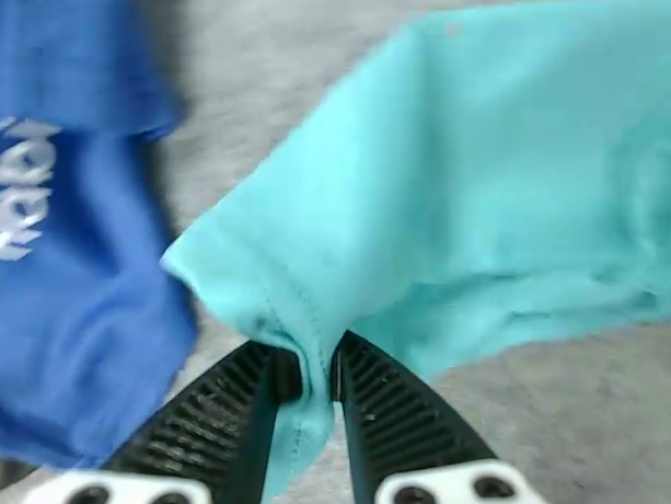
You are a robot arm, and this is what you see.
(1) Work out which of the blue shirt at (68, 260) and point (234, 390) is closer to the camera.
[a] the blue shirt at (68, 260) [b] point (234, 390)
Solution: b
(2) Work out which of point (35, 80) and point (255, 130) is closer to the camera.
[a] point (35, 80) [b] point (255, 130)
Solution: a
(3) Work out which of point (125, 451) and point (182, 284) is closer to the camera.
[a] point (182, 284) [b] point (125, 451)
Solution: b
